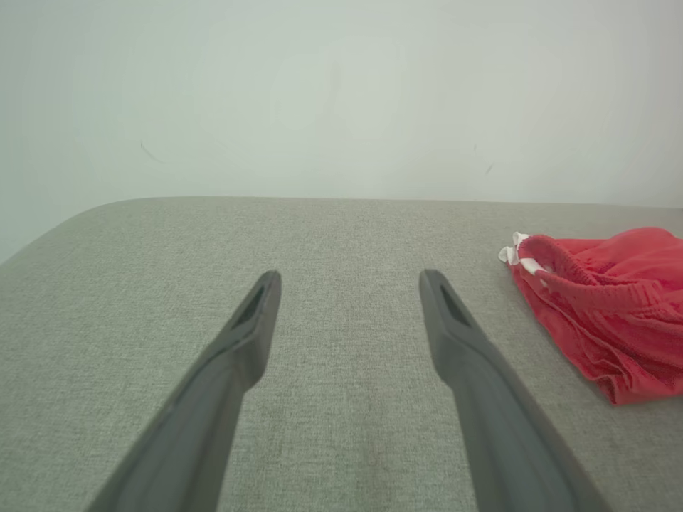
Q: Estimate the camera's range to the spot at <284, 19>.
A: 51.3 cm
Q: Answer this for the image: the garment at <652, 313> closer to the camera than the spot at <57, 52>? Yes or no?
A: Yes
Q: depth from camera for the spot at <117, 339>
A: 23.4 cm
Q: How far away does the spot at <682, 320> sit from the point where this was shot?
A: 16.4 cm
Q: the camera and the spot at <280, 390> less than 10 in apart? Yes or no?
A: Yes
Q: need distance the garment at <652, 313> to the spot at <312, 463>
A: 19.1 cm
